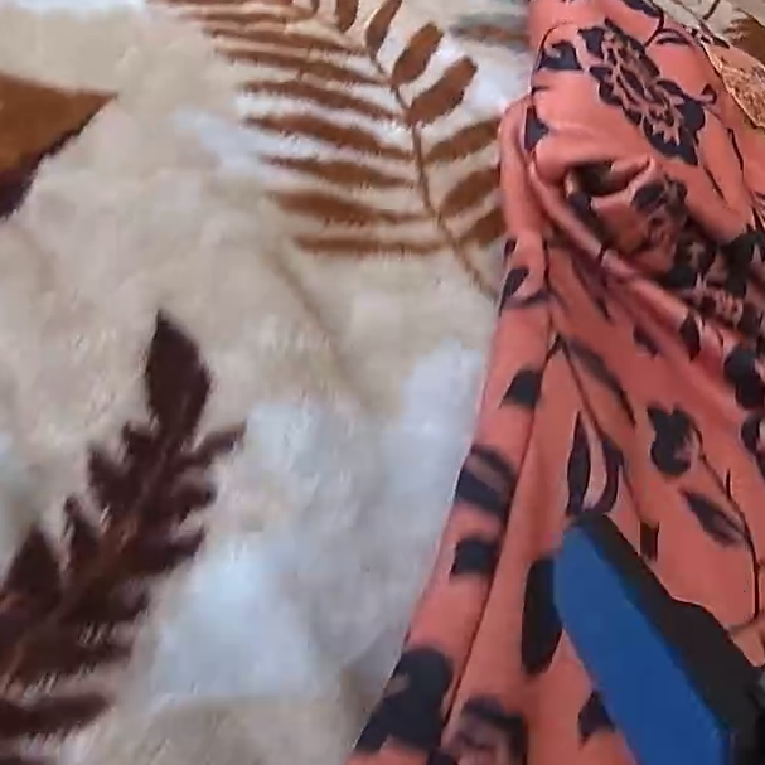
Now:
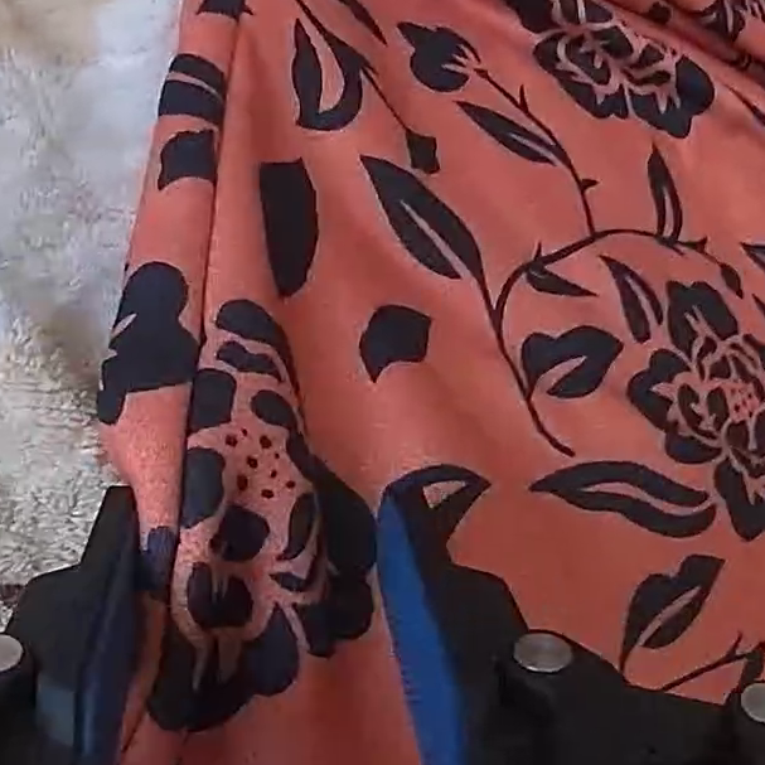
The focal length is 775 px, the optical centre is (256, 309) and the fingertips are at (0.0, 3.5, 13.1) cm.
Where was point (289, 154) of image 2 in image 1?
[553, 547]
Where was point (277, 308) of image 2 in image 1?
[521, 691]
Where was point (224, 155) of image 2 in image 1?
[504, 551]
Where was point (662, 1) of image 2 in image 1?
out of view
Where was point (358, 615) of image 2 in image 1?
out of view
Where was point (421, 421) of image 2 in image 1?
out of view
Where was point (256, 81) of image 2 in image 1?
[539, 478]
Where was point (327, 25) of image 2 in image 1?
[598, 416]
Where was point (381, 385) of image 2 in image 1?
[586, 746]
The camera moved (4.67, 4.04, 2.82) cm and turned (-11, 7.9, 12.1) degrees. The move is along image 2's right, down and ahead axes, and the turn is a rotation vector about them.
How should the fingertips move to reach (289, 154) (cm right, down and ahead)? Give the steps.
Match in image 1: (553, 547)
Lens distortion: too large to triangulate
Depth ≈ 15.2 cm
Right of the camera = (x - centre x) · depth / focal length = (289 - 256) · 15.2 / 775 = 0.6 cm
Down from the camera = (y - centre y) · depth / focal length = (154 - 309) · 15.2 / 775 = -3.0 cm
Offset = (right, down, depth) - fingertips = (0.6, -3.0, 15.2) - (0.0, 3.5, 13.1) = (0.6, -6.5, 2.1) cm
Would the fingertips close on that exact spot? no
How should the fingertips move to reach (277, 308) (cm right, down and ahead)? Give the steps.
Match in image 1: (521, 691)
Lens distortion: too large to triangulate
Depth ≈ 13.7 cm
Right of the camera = (x - centre x) · depth / focal length = (277 - 256) · 13.7 / 775 = 0.4 cm
Down from the camera = (y - centre y) · depth / focal length = (308 - 309) · 13.7 / 775 = 0.0 cm
Offset = (right, down, depth) - fingertips = (0.4, 0.0, 13.7) - (0.0, 3.5, 13.1) = (0.4, -3.5, 0.6) cm
Would the fingertips close on that exact spot? no
